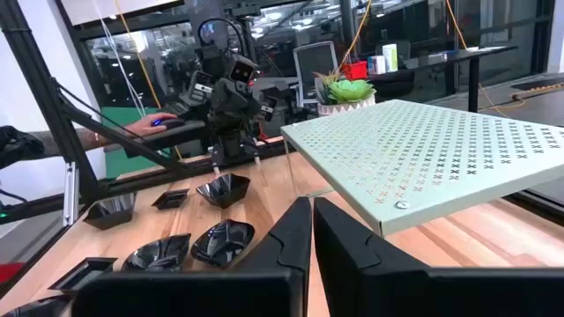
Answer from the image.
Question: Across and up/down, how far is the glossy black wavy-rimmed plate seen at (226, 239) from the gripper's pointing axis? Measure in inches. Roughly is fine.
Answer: The gripper should go 4 inches left and 7 inches down.

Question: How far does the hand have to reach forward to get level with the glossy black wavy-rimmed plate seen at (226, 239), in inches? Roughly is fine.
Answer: Approximately 9 inches.

